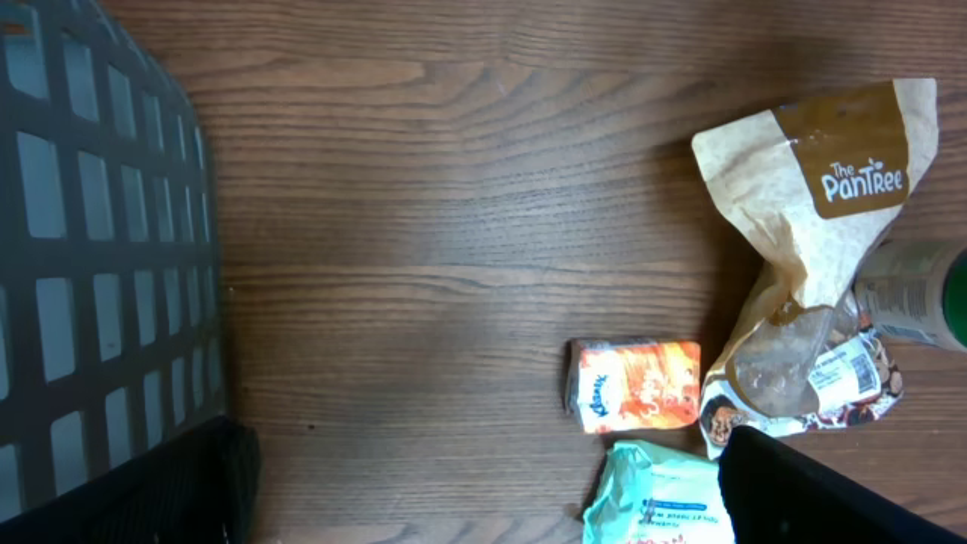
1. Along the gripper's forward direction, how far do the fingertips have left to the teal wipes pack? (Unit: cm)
13.2
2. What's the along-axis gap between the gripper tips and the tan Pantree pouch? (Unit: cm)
17.6
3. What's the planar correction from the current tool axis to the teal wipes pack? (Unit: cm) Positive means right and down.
(+10.4, +18.4)
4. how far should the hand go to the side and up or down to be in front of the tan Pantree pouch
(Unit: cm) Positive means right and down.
(+16.7, -1.2)
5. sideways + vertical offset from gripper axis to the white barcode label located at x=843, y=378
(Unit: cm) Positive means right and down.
(+22.4, +12.0)
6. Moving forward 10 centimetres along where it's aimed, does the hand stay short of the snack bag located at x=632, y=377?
yes
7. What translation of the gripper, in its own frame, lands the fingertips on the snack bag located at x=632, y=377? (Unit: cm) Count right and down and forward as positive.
(+8.7, +11.0, +16.3)
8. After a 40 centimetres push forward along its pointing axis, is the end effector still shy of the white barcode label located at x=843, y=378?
no
